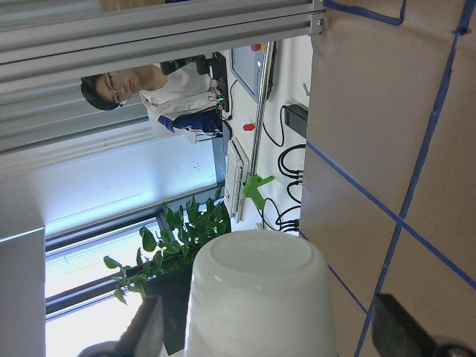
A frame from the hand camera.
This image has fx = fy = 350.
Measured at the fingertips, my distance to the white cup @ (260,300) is 40 millimeters.
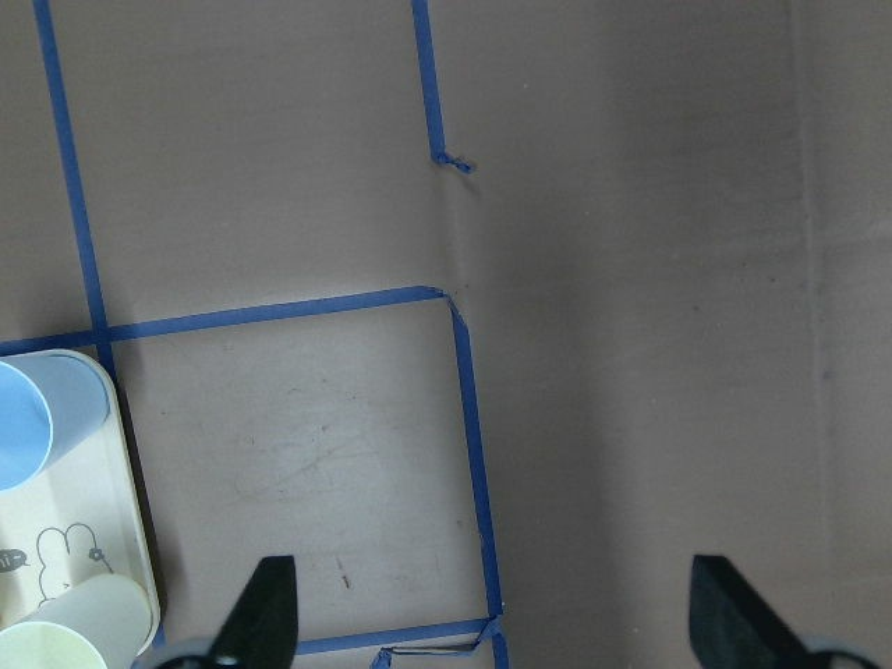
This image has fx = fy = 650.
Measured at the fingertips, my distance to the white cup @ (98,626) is 338 millimeters.
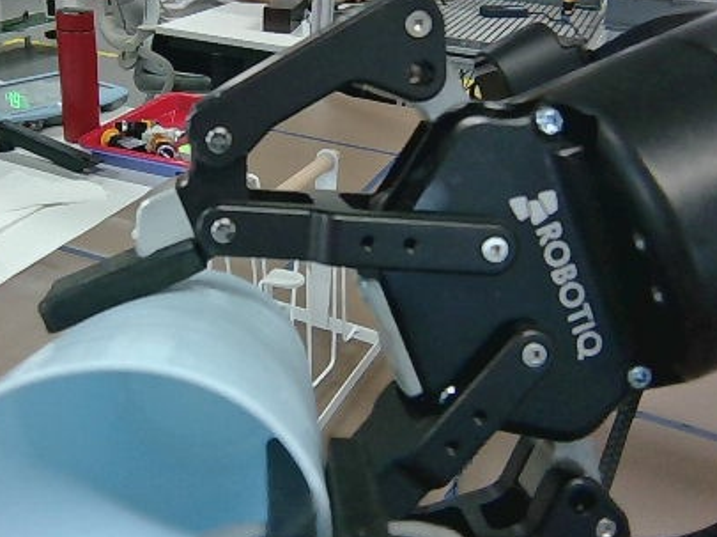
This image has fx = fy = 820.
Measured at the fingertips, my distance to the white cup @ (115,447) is 61 millimeters.
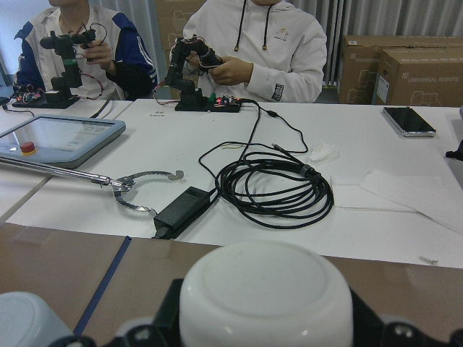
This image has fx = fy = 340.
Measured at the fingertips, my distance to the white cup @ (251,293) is 55 millimeters.
